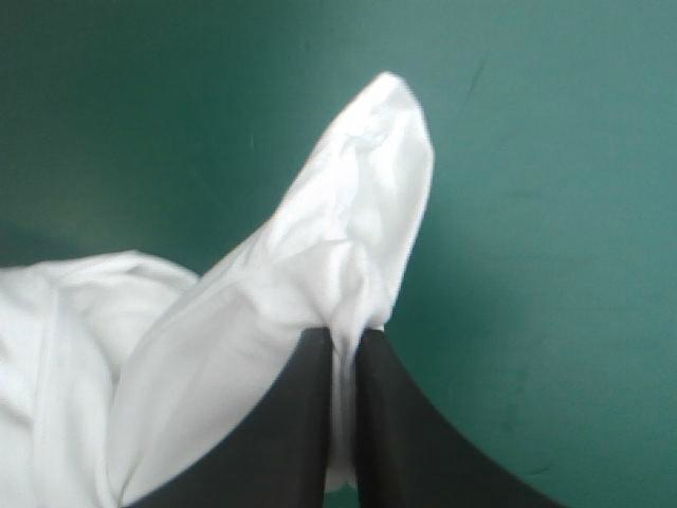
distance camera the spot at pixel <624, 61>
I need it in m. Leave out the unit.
0.196

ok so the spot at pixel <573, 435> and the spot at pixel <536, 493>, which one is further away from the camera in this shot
spot at pixel <573, 435>

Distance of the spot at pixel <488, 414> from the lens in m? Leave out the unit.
0.212

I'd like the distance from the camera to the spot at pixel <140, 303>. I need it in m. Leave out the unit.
0.208

